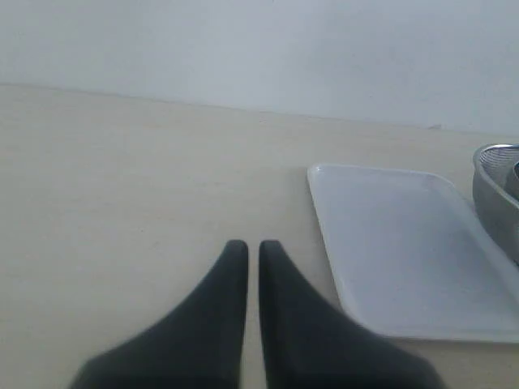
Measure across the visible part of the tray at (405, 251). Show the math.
True span: about 19.9 cm
Opposite edges: (325, 249), (509, 258)
Span in the image = sqrt((509 - 325)^2 + (258 - 249)^2) = 184 px
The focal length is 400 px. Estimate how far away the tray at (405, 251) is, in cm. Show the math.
Distance from the camera = focal length * true span / span in the image = 400 * 19.9 / 184 = 43.3 cm
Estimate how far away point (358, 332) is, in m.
0.069
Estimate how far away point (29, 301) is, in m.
0.301
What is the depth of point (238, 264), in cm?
9.7
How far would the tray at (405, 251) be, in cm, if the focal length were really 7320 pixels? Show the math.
Distance from the camera = focal length * true span / span in the image = 7320 * 19.9 / 184 = 791.7 cm
